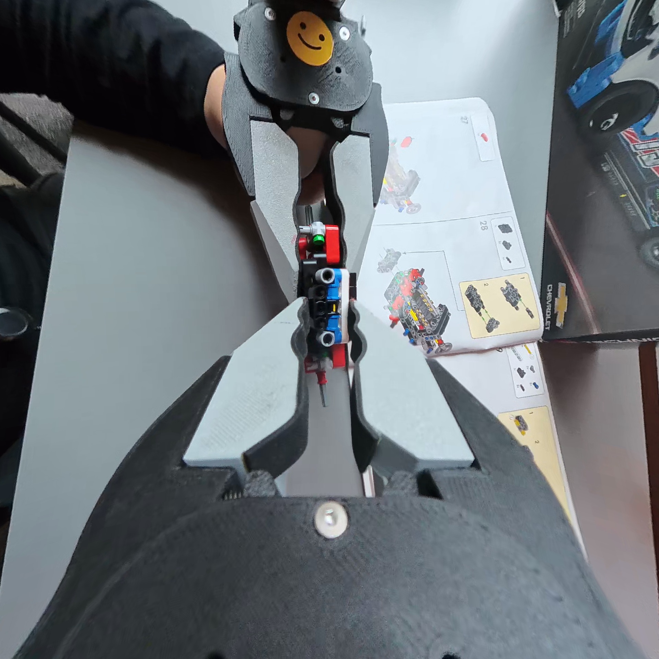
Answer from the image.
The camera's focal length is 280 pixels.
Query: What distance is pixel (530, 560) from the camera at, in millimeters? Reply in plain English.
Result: I'd estimate 45mm.
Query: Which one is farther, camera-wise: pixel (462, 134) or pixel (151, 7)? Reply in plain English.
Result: Looks like pixel (462, 134).
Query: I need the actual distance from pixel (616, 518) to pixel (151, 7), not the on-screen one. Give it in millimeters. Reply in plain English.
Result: Somewhere around 595mm.
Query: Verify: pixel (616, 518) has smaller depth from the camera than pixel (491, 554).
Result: no
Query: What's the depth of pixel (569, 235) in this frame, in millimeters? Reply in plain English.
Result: Roughly 266mm.
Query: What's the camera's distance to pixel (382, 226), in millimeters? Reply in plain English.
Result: 274mm, roughly.
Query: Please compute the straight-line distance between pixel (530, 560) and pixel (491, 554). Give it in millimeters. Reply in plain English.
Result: Close to 6mm.
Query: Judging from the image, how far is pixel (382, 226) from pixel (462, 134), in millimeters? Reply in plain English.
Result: About 141mm.
